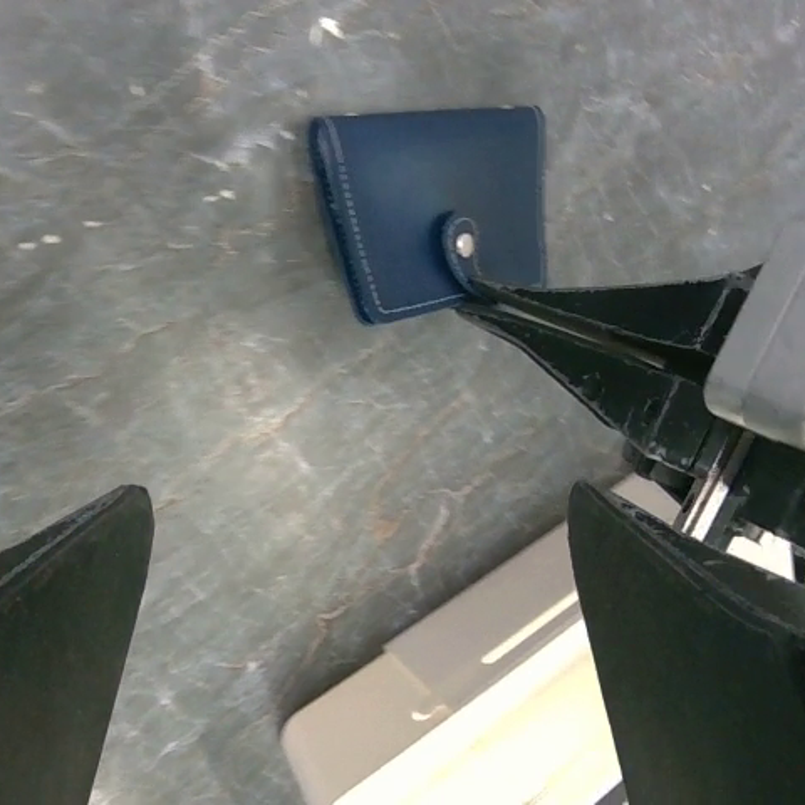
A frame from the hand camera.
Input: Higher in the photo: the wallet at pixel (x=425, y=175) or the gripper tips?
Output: The wallet at pixel (x=425, y=175).
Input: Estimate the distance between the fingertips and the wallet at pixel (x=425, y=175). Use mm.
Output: 161mm.
